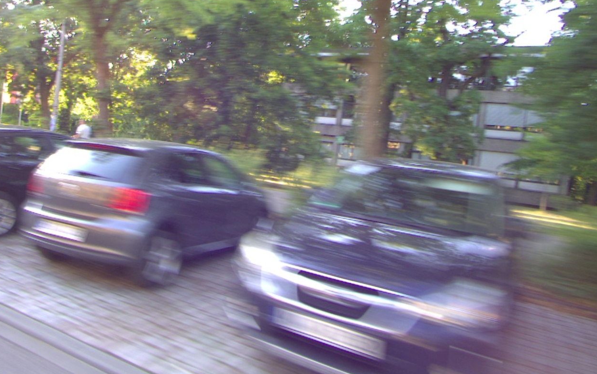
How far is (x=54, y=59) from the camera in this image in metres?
25.8

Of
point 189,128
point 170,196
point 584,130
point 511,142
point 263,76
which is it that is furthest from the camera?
point 511,142

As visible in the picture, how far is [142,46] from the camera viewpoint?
18.4m

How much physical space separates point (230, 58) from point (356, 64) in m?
9.43

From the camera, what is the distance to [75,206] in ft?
14.5

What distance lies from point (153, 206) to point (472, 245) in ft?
9.43

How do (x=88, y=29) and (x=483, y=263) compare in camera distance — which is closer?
(x=483, y=263)

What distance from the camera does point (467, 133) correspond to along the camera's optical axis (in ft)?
93.7

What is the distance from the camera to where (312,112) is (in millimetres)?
18812

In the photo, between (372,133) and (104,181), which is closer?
(104,181)

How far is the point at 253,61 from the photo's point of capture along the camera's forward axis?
16.4 metres

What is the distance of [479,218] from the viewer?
4.81 m

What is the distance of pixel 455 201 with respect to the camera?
19.4 feet

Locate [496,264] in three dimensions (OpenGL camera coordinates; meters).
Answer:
(1.25, -0.47, -3.23)

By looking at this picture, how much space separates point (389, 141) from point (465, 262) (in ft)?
135

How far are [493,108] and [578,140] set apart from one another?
2832cm

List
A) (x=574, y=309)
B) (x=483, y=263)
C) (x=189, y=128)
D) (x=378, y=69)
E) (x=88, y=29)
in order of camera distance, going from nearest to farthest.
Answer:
(x=483, y=263), (x=574, y=309), (x=378, y=69), (x=88, y=29), (x=189, y=128)

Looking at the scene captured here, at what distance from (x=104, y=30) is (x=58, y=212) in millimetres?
7452

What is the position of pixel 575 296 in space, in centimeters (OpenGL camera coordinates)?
(337, -128, -634)

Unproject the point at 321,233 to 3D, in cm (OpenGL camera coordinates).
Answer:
(16, -32, -351)

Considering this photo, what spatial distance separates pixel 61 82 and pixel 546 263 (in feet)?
93.4

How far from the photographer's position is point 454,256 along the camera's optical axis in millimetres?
3193

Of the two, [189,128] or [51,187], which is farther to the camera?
[189,128]
